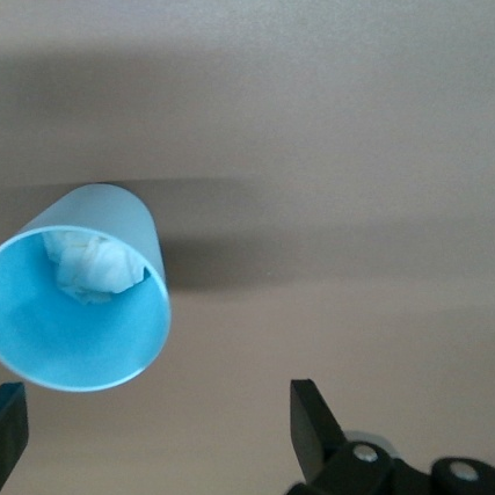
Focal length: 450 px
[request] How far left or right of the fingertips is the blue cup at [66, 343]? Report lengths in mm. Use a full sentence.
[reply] The lateral shift required before the jaws line up with the blue cup at [66, 343] is 45 mm to the left.
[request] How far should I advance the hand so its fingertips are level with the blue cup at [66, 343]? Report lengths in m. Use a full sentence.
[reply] Measured along the approach axis, the fingertips are short of the blue cup at [66, 343] by 0.042 m.
